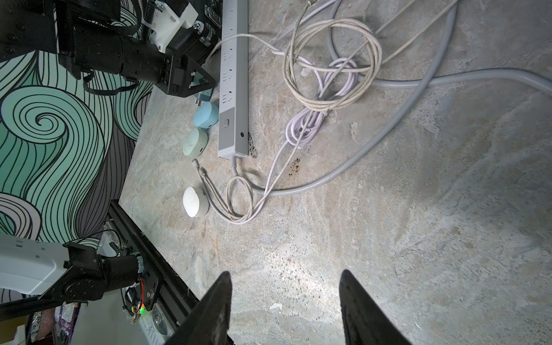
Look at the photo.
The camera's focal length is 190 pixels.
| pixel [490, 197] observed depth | 170 mm |
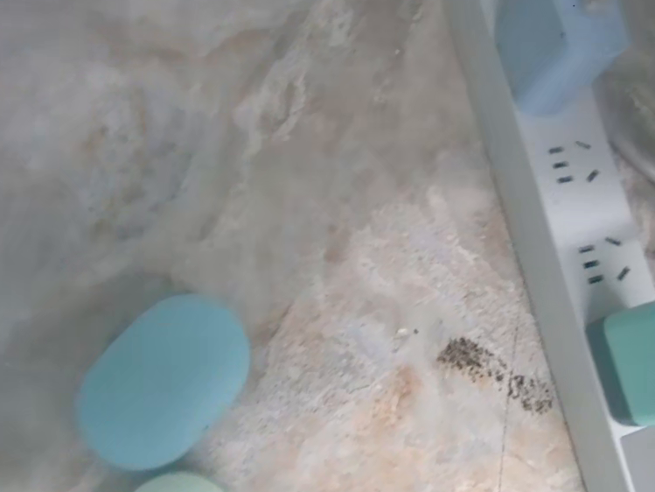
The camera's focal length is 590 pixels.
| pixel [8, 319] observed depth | 226 mm |
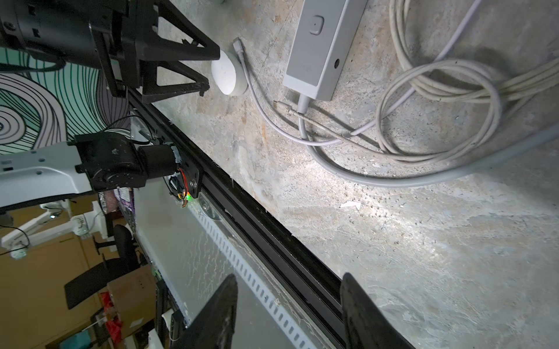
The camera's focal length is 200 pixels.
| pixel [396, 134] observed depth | 173 mm |
